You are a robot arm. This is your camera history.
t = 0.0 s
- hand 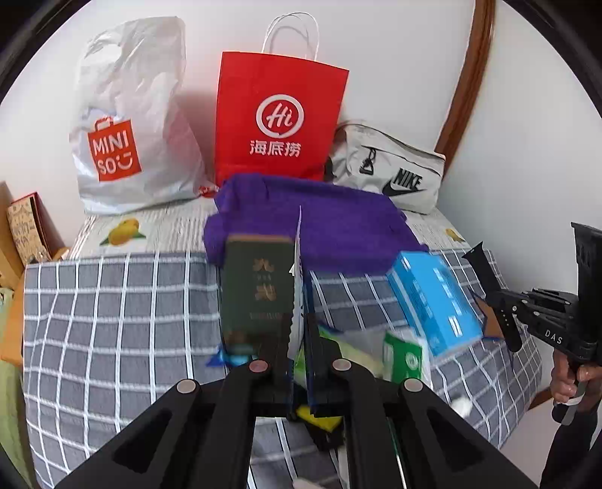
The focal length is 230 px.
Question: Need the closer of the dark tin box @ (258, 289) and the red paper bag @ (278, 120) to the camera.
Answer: the dark tin box

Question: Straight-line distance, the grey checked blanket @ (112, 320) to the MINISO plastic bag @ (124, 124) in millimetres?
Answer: ~256 mm

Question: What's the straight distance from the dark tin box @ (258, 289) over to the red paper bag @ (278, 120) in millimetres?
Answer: ~316 mm

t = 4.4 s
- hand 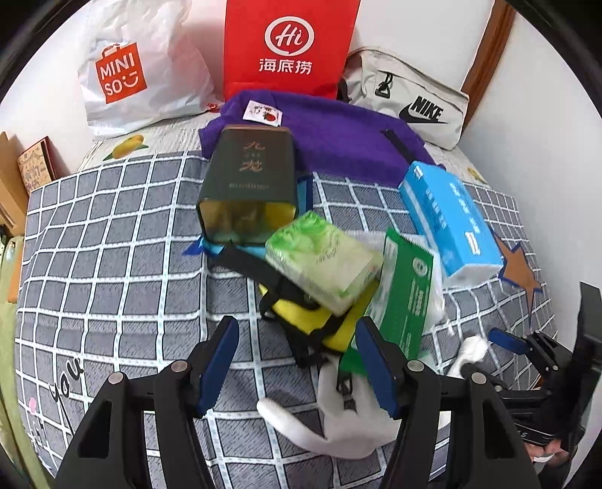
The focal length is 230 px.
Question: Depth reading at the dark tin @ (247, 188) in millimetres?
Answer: ~167 mm

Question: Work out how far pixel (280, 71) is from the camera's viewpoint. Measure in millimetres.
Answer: ~320 mm

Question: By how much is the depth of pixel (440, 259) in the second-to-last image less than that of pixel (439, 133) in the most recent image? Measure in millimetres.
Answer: 91 mm

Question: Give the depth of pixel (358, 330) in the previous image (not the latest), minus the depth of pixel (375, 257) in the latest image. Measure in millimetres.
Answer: 105 mm

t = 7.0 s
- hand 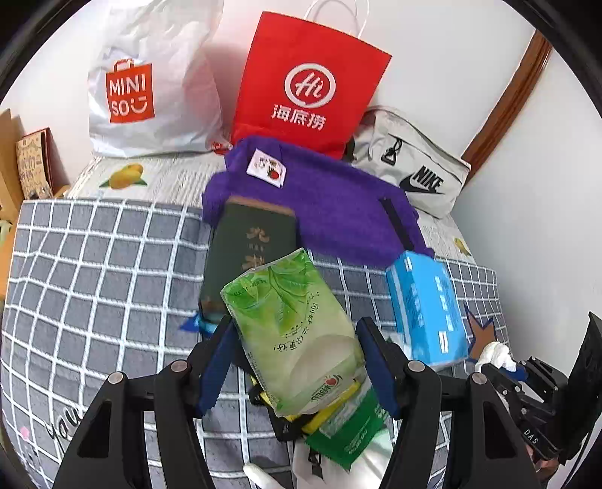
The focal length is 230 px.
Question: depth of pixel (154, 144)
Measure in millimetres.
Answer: ~280 mm

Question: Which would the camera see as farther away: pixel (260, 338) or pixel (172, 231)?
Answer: pixel (172, 231)

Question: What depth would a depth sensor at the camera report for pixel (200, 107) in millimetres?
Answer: ~277 mm

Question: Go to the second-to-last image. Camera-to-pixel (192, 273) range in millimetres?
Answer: ~187 mm

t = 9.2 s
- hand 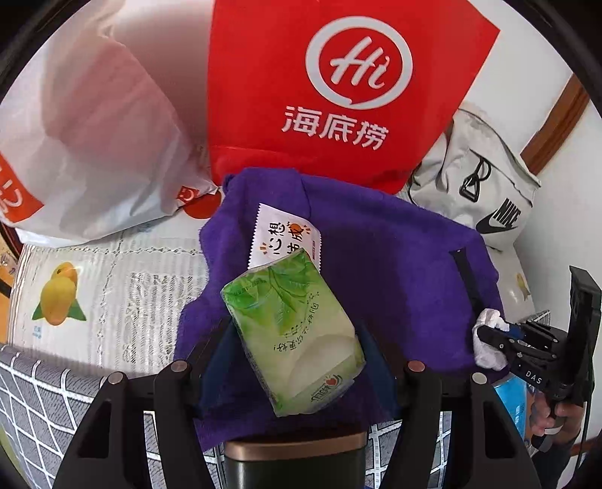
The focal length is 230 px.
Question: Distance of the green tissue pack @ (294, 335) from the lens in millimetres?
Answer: ~105 mm

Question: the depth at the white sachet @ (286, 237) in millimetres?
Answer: ~199 mm

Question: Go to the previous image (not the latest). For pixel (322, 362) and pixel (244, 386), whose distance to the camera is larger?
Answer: pixel (244, 386)

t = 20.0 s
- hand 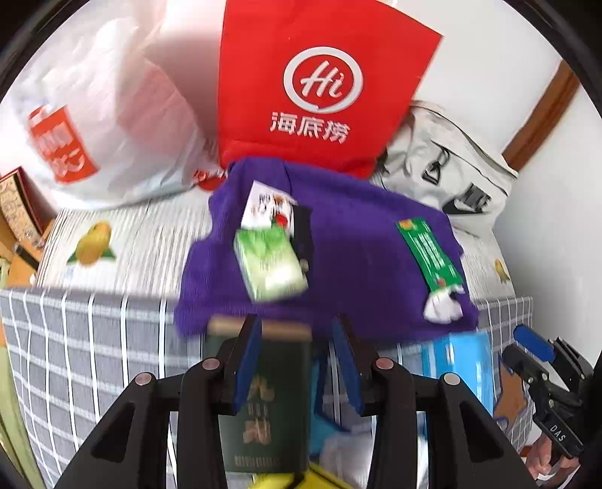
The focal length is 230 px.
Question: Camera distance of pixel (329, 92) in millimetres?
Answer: ~204 mm

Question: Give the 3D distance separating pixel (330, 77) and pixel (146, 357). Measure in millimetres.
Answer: ~336 mm

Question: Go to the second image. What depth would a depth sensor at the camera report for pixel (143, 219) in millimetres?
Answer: ~205 mm

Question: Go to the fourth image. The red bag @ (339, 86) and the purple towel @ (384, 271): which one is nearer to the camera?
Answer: the red bag

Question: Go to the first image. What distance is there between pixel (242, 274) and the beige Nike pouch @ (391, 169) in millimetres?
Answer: ~422 mm

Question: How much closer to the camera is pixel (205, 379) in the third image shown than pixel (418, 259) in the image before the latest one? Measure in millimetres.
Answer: 176 mm

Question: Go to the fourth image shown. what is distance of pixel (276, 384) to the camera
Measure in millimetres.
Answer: ~95 mm

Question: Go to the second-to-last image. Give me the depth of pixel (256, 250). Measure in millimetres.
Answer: ~184 mm

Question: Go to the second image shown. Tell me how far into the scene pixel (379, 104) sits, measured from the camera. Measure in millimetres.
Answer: ~374 mm

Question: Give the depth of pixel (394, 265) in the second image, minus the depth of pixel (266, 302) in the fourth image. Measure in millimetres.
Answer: 57 mm

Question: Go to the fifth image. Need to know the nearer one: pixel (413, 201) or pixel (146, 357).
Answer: pixel (146, 357)

